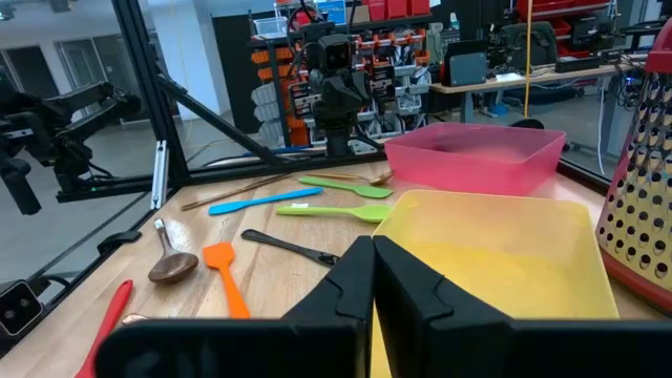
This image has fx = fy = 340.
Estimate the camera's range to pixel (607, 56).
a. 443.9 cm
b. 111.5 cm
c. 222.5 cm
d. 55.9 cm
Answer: c. 222.5 cm
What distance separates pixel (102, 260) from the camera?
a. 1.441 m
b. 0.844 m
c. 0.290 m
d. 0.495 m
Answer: d. 0.495 m
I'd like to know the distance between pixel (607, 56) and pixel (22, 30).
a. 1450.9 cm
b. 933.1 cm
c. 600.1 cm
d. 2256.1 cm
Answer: c. 600.1 cm
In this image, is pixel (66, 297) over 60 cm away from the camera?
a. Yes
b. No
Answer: b. No
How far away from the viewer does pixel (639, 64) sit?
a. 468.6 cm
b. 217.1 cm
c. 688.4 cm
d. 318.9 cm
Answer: b. 217.1 cm
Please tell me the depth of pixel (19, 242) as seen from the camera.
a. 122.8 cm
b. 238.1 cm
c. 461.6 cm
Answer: b. 238.1 cm
